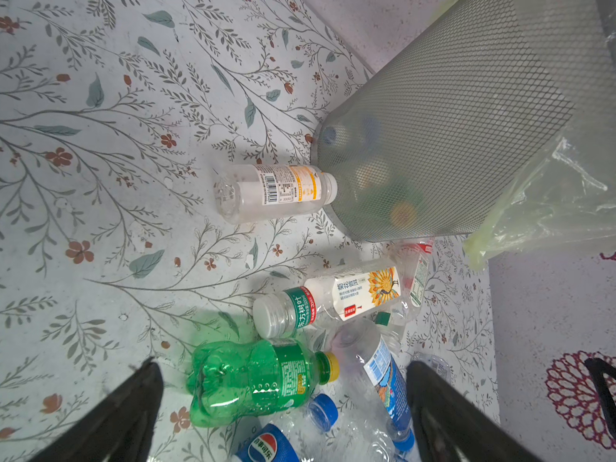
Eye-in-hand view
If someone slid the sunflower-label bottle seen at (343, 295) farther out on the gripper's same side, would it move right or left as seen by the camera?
right
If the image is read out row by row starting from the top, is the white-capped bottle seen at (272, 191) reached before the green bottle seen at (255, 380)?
yes
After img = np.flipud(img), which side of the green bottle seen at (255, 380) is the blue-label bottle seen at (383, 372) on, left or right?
right
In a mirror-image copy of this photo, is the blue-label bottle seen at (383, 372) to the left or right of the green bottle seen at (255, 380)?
left
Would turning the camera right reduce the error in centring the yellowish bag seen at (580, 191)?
yes
